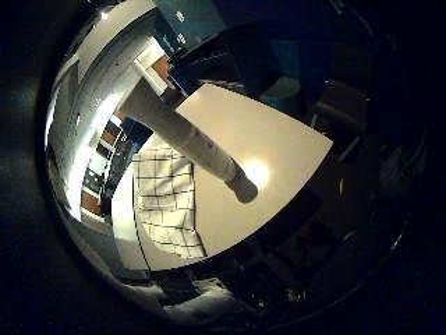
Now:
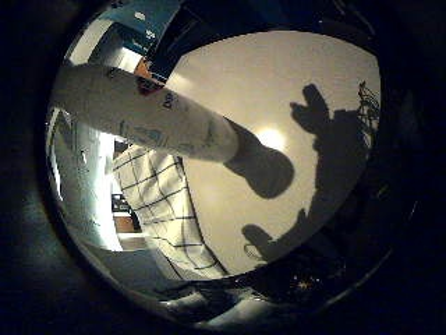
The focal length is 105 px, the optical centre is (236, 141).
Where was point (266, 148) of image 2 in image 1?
[248, 179]
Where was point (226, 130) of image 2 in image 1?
[232, 166]
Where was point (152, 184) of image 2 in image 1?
[167, 182]
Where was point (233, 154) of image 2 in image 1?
[231, 178]
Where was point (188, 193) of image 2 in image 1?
[194, 194]
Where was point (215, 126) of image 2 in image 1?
[227, 162]
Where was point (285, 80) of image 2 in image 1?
[266, 148]
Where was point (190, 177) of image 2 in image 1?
[197, 184]
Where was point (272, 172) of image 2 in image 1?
[248, 190]
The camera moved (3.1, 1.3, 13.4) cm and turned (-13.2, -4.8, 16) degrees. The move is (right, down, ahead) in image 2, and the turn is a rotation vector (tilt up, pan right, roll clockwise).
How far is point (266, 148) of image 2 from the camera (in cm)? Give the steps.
In image 1: (248, 179)
Lens distortion: small
Without the rotation = (248, 179) rotated by (13.2, 4.8, -16) degrees = (263, 148)
Shift in x = 263 - 266 = -3 px, too small to triangulate
Depth: about 11.4 cm
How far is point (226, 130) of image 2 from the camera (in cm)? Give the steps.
In image 1: (232, 166)
Lens distortion: small
Without the rotation = (232, 166) rotated by (13.2, 4.8, -16) degrees = (244, 141)
Shift in x = 244 - 226 = 18 px
Pixels from centre = 244 - 236 = 8 px
Depth = (focal length * move right - pixels from centre * move ahead) / shift = (105 * 3.1 - 8 * 13.4) / 18 = (325.5 - 107.2) / 18 = 218.3 / 18 = 12.1 cm
